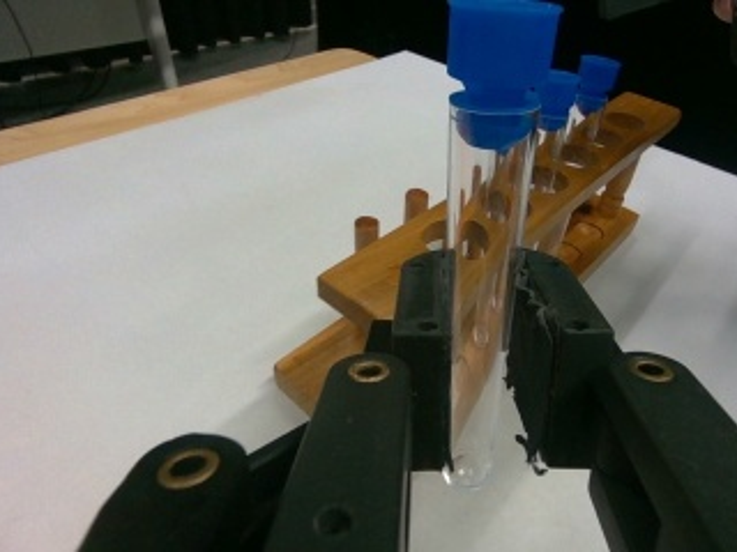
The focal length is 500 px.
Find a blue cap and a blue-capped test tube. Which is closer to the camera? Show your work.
Blue cap: pixel (560, 88), depth ≈ 18.4 cm
Blue-capped test tube: pixel (503, 31), depth ≈ 5.9 cm
Compare the depths: 5.9 < 18.4
Answer: blue-capped test tube
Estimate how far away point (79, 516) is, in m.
0.172
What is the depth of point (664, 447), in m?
0.056
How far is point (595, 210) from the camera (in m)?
0.329
